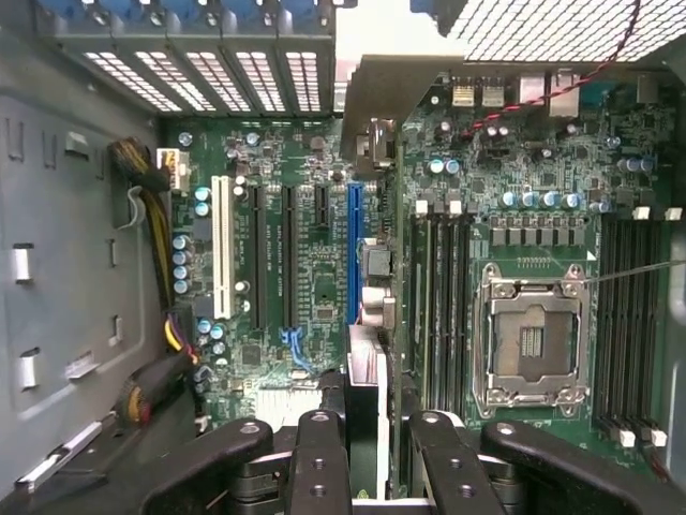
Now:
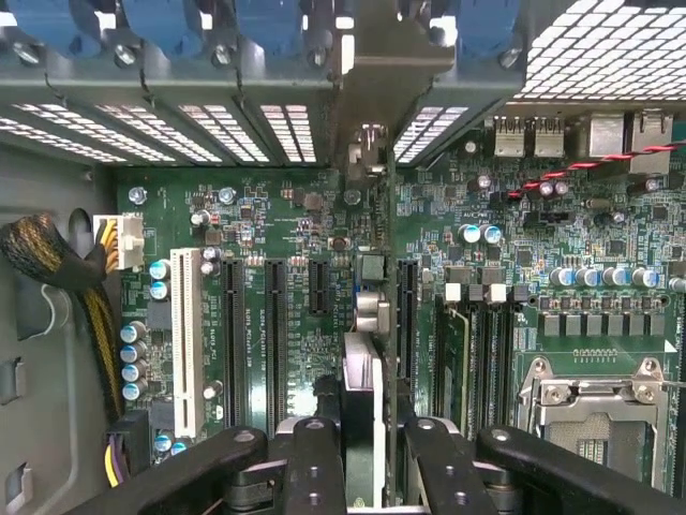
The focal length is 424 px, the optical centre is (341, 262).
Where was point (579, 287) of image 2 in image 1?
[520, 208]
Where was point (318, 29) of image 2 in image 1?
[323, 5]
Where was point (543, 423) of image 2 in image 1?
[494, 312]
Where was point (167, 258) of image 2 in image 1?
[208, 185]
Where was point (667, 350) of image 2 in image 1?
[588, 258]
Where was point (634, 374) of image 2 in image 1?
[563, 277]
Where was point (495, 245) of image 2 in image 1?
[455, 176]
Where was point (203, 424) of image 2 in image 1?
[234, 314]
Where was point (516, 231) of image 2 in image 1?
[471, 166]
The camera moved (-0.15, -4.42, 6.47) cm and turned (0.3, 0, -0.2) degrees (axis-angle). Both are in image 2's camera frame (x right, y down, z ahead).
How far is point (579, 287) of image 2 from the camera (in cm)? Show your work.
Same point in image 1: (520, 208)
Lens distortion: small
With the camera's turn undone = (520, 208) rotated by (-0.3, 0, 0.2) degrees = (520, 211)
Shift in y = 211 − 287 = -76 px
Pixels from centre = 211 − 262 = -51 px
Depth = (focal length × move down − pixels from centre × move ahead) ÷ shift = (424 × (-4.42) − (-51) × 6.47) ÷ (-76) = (-1874.08 − (-329.97)) ÷ (-76) = -1544.11 ÷ (-76) = 20.3 cm
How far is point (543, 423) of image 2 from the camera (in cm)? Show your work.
Same point in image 1: (494, 312)
Lens distortion: small
With the camera's turn undone = (494, 312) rotated by (-0.3, 0, 0.2) degrees = (494, 315)
Shift in y = 315 − 423 = -108 px
Pixels from centre = 315 − 262 = 53 px
Depth = (focal length × move down − pixels from centre × move ahead) ÷ shift = (424 × (-4.42) − 53 × 6.47) ÷ (-108) = (-1874.08 − 342.91) ÷ (-108) = -2216.99 ÷ (-108) = 20.5 cm
